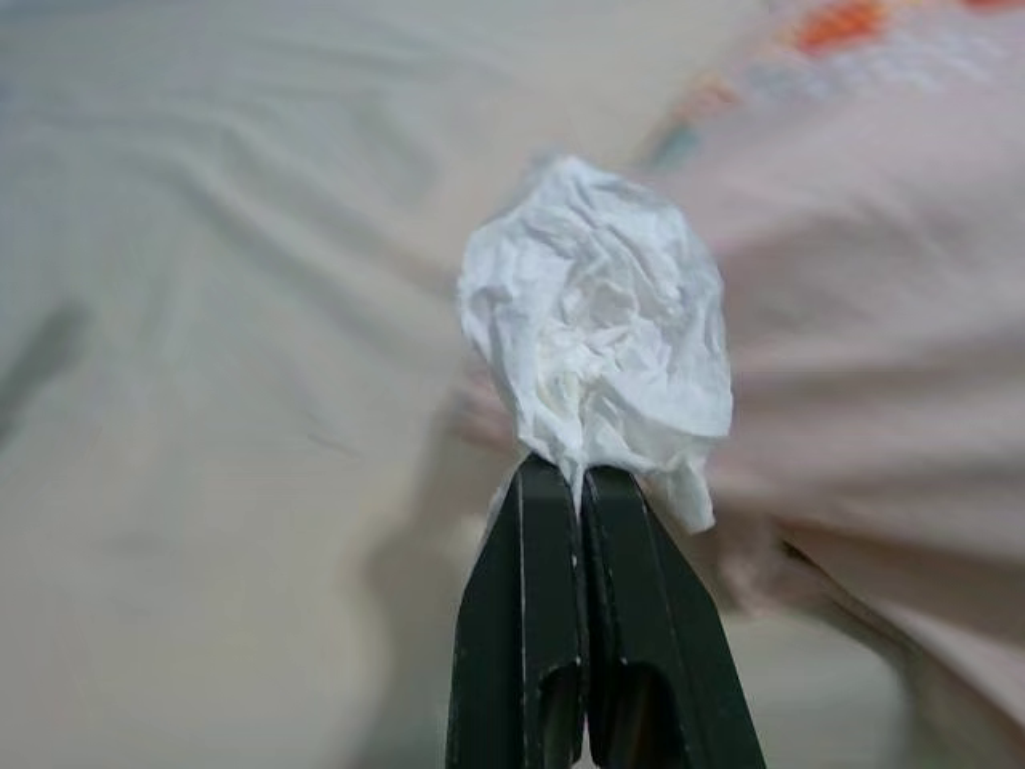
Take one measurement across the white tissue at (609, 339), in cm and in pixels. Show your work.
Real size ≈ 4.8 cm
Endpoints: (460, 315), (726, 359)
Size in the image = √((726 − 460)² + (359 − 315)²) = 270 px
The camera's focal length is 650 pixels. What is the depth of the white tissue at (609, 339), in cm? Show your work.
Distance = focal length × real size / size in the image = 650 × 4.8 / 270 = 11.6 cm
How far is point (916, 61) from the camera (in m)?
0.188
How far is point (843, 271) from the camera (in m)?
0.162
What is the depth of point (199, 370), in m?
0.324
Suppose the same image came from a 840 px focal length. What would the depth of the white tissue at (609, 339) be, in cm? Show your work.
Distance = focal length × real size / size in the image = 840 × 4.8 / 270 = 14.9 cm
